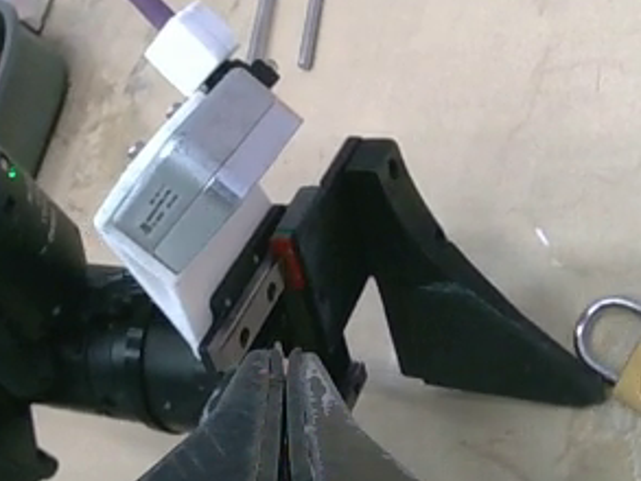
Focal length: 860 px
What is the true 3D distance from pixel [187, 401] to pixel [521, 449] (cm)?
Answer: About 13 cm.
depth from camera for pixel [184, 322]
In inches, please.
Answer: Estimated at 9 in.
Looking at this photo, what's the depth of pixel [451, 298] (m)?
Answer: Looks like 0.30 m.
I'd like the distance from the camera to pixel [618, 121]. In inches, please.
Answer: Maybe 14 in.
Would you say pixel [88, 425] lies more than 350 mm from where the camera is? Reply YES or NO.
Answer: YES.
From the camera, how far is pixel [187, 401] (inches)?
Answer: 11 in, roughly.
